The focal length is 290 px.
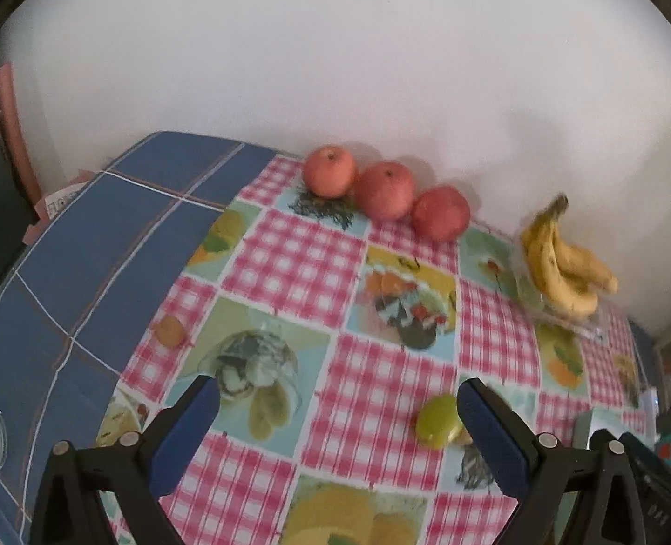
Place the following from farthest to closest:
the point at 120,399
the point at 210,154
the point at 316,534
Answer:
the point at 210,154
the point at 120,399
the point at 316,534

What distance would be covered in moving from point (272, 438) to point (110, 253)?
27.8 centimetres

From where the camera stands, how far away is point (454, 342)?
10.87 inches

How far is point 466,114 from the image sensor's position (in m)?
0.32

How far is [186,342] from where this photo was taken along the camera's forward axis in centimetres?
22.7

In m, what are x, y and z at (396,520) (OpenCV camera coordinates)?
(0.051, 0.202, 0.165)

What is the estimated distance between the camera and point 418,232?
363 mm

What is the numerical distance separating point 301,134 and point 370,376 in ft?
1.19

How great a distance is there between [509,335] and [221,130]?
1.770ft

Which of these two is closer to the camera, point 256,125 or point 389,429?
point 389,429

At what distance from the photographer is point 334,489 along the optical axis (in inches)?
6.97

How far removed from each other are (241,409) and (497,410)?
195 mm

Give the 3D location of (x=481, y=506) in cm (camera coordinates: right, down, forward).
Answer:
(14.0, 21.8, 17.5)

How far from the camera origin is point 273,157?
42.2 cm

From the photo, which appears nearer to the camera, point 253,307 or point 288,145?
point 253,307

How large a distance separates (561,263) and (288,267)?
1.139ft

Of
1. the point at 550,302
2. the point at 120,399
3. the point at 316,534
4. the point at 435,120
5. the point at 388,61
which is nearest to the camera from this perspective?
the point at 316,534

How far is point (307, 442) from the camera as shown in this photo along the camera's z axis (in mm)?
198

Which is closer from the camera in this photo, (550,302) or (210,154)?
(550,302)

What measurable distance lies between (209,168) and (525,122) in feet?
1.51

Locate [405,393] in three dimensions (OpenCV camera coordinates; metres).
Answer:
(0.064, 0.109, 0.238)

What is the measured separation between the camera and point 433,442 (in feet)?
0.62

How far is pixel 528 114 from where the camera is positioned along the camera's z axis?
11.18 inches
